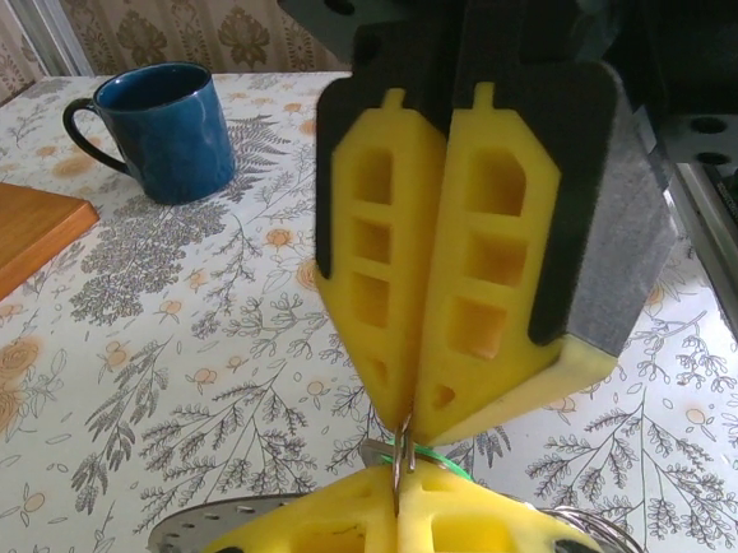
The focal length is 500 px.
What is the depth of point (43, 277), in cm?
36.3
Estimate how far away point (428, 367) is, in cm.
8.9
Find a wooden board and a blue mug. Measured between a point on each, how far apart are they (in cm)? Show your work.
Wooden board: pixel (26, 223), depth ≈ 38.0 cm
Blue mug: pixel (162, 115), depth ≈ 35.5 cm
Gap across the image ≈ 13.9 cm
Depth gap = 38.0 - 35.5 = 2.5 cm
Total distance = √(gap across the image² + depth gap²) = √(13.9² + 2.5²) = 14.1 cm
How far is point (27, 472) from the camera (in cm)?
25.6
